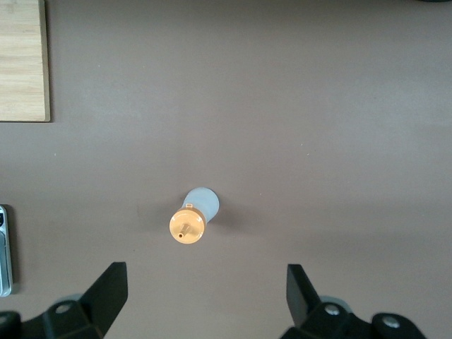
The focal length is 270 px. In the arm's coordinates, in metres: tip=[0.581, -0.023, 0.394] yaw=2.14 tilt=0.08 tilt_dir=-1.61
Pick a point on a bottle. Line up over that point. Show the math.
Bottle: at (192, 219)
Spot straight below the gripper: (232, 185)
Error right in the picture ≈ -0.054 m
Error up in the picture ≈ -0.029 m
Picture right, in the arm's axes = (cos(yaw), sin(yaw)) = (cos(2.14), sin(2.14)) = (-0.539, 0.842)
Picture up, in the arm's axes = (-sin(yaw), cos(yaw)) = (-0.842, -0.539)
Move = error right · picture right + error up · picture up = -0.054 · (-0.539, 0.842) + (-0.029) · (-0.842, -0.539) = (0.054, -0.030) m
Target = tip + move = (0.581, -0.023) + (0.054, -0.030) = (0.635, -0.053) m
Length of the move = √(0.054² + (-0.030)²) = 0.062 m
Already lined up (within 0.02 m)? 0.062 ≥ 0.02, so no
